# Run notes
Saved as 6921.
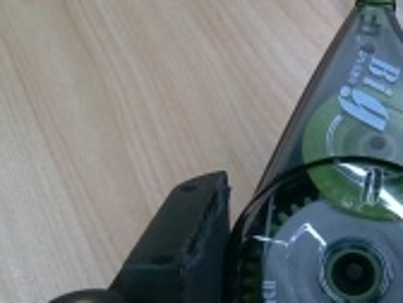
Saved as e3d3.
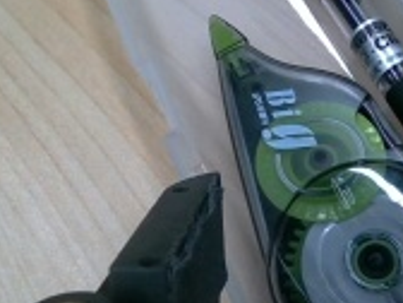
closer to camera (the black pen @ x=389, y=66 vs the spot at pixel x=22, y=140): the black pen @ x=389, y=66
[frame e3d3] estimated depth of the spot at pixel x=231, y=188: 5 in
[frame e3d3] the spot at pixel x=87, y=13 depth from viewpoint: 7 in
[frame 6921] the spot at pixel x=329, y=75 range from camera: 4 in
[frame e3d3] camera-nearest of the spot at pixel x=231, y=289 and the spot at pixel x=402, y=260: the spot at pixel x=402, y=260
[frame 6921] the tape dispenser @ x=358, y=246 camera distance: 3 in
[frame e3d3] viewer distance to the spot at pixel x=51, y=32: 7 in
